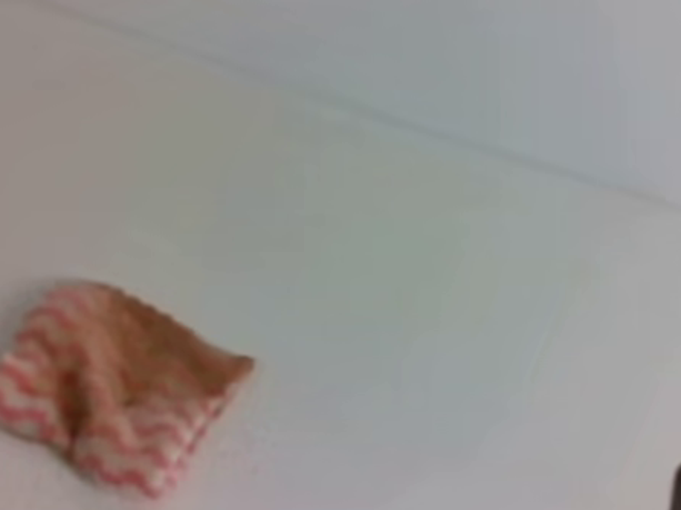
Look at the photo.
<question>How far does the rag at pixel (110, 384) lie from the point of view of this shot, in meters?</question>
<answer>0.443 m</answer>
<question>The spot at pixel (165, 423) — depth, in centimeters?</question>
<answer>43.8 cm</answer>
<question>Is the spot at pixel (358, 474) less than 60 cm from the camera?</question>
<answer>Yep</answer>
